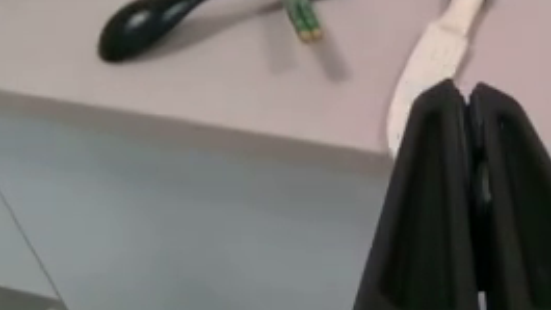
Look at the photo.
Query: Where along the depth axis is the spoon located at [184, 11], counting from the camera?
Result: 399 mm
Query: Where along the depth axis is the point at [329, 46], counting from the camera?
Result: 389 mm
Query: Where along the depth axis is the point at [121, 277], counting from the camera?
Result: 503 mm
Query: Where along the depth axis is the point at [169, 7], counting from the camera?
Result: 396 mm
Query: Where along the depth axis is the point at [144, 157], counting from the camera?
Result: 394 mm
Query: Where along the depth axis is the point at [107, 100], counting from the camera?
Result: 379 mm
